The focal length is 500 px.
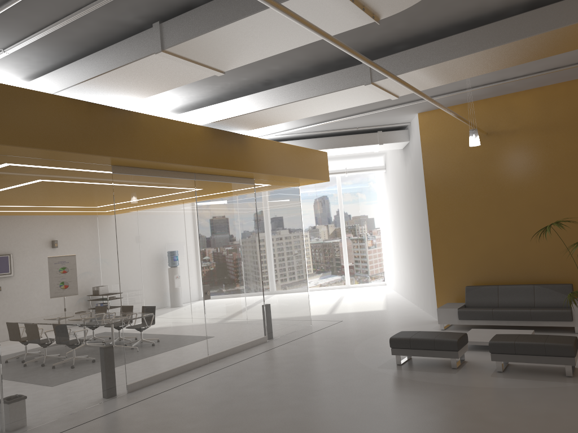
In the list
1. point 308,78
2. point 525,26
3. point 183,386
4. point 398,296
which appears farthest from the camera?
point 398,296

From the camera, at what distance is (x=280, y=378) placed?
23.8 ft

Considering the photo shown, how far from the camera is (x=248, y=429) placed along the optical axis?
5344 millimetres

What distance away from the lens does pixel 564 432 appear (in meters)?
4.59

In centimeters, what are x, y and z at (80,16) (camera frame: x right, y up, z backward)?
(-216, 207, -518)

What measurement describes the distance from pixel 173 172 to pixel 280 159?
257 centimetres

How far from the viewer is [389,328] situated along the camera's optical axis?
10.3 meters

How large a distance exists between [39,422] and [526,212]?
887cm

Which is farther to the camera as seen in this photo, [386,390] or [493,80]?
[493,80]

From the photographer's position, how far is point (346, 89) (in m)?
7.02

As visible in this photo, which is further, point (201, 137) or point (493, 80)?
point (493, 80)

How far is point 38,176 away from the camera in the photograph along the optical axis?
20.8 feet

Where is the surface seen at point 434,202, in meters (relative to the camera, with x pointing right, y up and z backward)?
(3.13, 0.31, -10.73)

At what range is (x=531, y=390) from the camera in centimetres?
579

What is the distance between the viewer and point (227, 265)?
30.2 ft

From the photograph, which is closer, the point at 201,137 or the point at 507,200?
the point at 201,137

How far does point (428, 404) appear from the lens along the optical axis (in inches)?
222

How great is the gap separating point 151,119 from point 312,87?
2406 mm

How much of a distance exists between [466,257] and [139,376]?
22.2 ft

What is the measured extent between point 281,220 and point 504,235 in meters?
4.56

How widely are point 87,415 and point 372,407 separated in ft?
11.6

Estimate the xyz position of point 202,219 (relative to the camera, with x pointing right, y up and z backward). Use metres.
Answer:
(-1.52, -0.05, -8.78)

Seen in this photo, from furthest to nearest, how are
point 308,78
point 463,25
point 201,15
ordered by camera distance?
point 308,78, point 463,25, point 201,15
